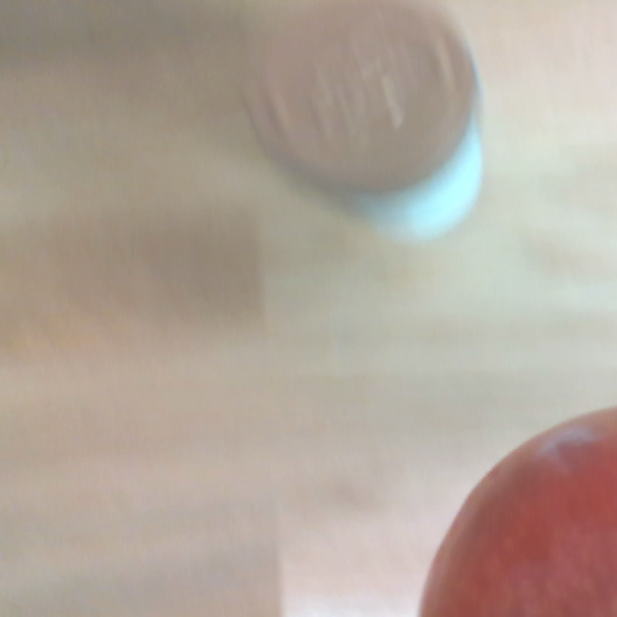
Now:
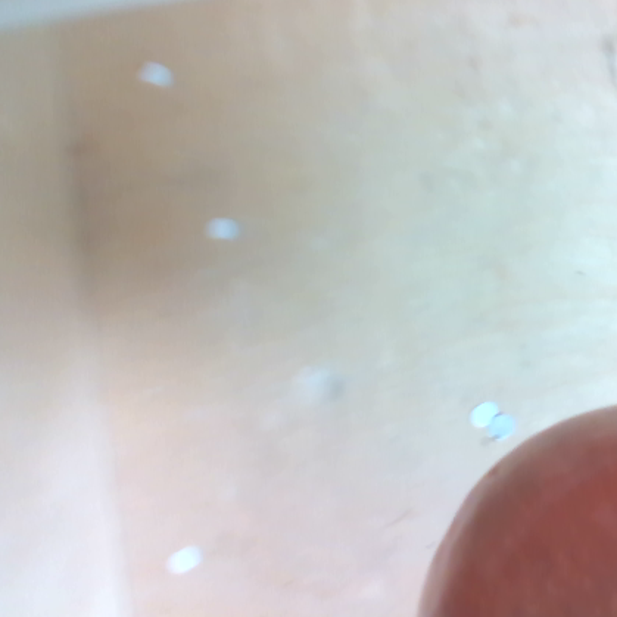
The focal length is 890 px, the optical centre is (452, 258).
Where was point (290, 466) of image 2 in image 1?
out of view
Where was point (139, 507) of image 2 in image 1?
out of view
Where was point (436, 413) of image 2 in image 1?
out of view
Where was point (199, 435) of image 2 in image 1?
out of view
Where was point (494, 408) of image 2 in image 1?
out of view
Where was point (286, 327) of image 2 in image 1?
out of view
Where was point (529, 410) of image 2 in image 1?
out of view
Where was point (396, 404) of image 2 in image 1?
out of view
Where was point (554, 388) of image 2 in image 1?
out of view
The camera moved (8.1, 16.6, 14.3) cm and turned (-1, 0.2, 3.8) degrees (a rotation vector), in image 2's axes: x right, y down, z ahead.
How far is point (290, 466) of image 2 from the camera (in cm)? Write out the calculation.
Match in image 1: out of view, so can't triangulate
Depth ≈ 32.3 cm
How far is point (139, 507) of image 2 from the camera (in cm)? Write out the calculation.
Match in image 1: out of view, so can't triangulate
Depth ≈ 32.2 cm
